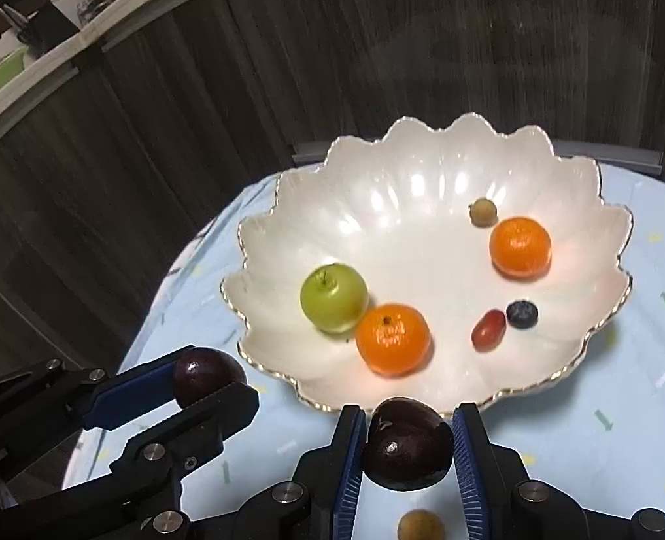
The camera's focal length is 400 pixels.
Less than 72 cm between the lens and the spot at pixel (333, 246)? Yes.
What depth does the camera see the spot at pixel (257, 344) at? In this image, the depth of the spot at pixel (257, 344) is roughly 25.2 cm.
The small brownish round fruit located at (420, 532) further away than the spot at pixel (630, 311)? No.
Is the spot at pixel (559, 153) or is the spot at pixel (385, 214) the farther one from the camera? Out of the spot at pixel (559, 153) and the spot at pixel (385, 214), the one further from the camera is the spot at pixel (559, 153).
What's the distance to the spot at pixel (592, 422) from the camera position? The depth of the spot at pixel (592, 422) is 19.2 cm.
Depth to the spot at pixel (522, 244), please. The spot at pixel (522, 244) lies at roughly 25.8 cm from the camera.
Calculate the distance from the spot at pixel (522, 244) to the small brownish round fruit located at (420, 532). The distance separating the spot at pixel (522, 244) and the small brownish round fruit located at (420, 532) is roughly 19.9 cm.
